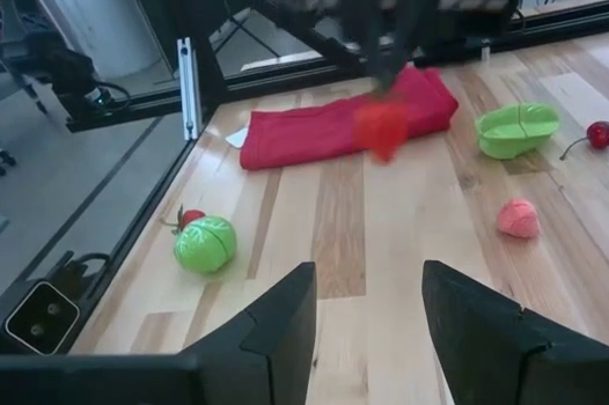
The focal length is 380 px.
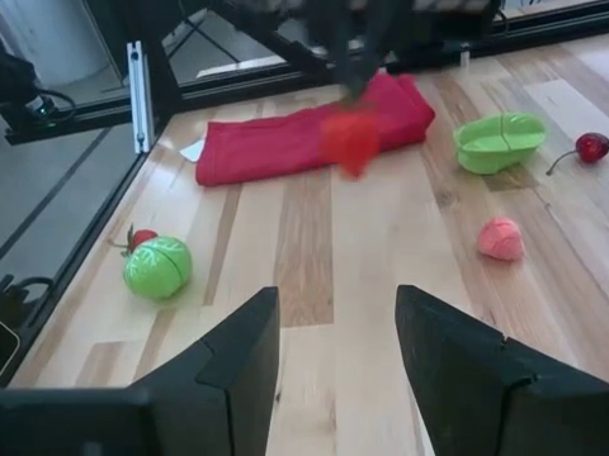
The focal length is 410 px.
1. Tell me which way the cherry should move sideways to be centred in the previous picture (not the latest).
left
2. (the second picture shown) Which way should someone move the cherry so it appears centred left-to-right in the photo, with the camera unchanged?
left
